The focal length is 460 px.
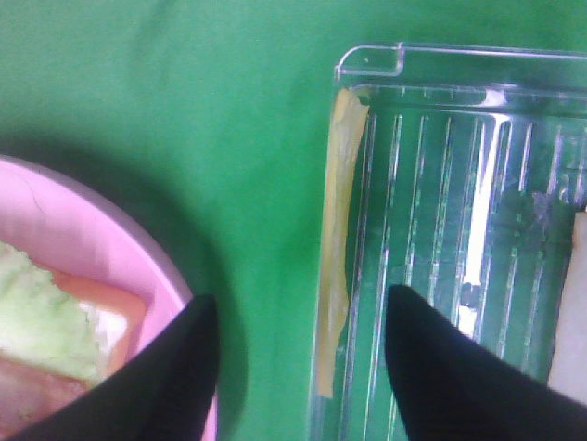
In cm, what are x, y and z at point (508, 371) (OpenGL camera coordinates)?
(3.7, -2.6, -8.1)

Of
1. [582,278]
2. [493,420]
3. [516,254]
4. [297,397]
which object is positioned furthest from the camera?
[297,397]

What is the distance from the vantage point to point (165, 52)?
207 mm

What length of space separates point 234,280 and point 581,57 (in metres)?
0.179

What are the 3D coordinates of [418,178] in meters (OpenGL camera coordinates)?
(0.057, 0.019, -0.210)

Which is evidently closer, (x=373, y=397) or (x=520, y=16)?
(x=520, y=16)

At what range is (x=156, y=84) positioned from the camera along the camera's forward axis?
0.209 meters

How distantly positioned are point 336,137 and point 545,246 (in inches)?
4.98

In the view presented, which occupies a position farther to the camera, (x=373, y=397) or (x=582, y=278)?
(x=373, y=397)

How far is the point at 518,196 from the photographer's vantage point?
0.674 feet

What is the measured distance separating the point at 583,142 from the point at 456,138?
0.053 meters

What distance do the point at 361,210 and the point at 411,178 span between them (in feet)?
0.088

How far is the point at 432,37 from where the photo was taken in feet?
0.646

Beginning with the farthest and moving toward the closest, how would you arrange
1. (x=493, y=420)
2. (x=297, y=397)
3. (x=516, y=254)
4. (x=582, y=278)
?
1. (x=297, y=397)
2. (x=516, y=254)
3. (x=582, y=278)
4. (x=493, y=420)

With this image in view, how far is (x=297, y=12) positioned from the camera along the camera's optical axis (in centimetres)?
19.8

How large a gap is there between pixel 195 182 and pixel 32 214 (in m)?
0.075

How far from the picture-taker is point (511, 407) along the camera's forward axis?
6.8cm

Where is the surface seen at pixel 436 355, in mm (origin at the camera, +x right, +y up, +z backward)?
(26, -24, -86)

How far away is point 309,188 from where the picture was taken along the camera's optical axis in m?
0.210

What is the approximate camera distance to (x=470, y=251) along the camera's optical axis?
0.213 metres

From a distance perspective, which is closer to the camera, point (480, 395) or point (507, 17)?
point (480, 395)

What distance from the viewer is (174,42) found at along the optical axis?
8.09 inches

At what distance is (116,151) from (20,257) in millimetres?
60
